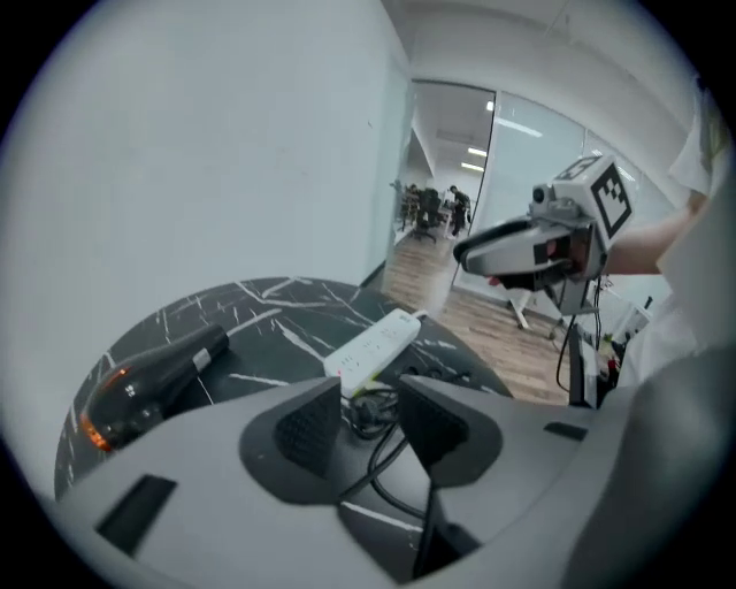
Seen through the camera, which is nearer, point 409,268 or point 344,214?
point 344,214

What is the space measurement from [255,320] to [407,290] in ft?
5.768

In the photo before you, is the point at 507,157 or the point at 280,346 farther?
the point at 507,157

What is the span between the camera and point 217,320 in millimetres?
272

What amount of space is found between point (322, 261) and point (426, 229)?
10.619 feet

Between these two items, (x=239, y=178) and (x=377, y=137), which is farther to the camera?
(x=377, y=137)

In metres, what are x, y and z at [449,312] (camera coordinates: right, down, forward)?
(0.821, 0.180, 1.705)

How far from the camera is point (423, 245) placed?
3346 millimetres

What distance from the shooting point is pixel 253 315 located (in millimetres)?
301

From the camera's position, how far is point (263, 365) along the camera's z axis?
0.221m

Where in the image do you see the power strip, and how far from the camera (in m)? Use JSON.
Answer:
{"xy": [375, 346], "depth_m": 0.237}

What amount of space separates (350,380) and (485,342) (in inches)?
65.43

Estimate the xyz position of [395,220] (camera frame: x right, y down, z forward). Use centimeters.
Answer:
(27.1, -80.6, 177.6)

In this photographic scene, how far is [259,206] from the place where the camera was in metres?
0.483

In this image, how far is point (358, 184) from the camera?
103.2 centimetres

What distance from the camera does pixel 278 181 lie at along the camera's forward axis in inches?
20.28

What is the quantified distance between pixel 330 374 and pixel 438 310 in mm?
1683

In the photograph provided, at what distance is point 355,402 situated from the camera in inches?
7.69
